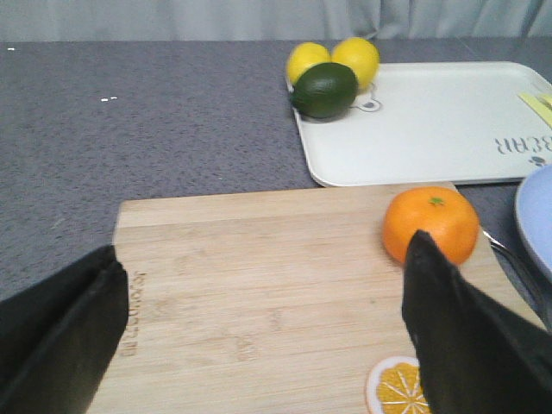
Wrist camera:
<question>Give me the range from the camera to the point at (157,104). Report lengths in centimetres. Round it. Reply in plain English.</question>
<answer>Relative to the camera, the point at (157,104) sits at a depth of 55 cm.</answer>
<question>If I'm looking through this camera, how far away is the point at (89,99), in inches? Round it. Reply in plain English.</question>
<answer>The point at (89,99) lies at roughly 22 in from the camera.</answer>
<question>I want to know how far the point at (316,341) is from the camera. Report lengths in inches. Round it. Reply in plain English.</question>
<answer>In camera coordinates, the point at (316,341) has a depth of 12 in.</answer>
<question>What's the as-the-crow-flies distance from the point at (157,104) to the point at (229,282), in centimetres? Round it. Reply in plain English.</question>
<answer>Taking depth into account, the point at (157,104) and the point at (229,282) are 31 cm apart.</answer>
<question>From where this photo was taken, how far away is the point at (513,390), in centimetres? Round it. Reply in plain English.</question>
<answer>The point at (513,390) has a depth from the camera of 7 cm.</answer>
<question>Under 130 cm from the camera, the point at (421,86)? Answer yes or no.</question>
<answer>Yes.</answer>
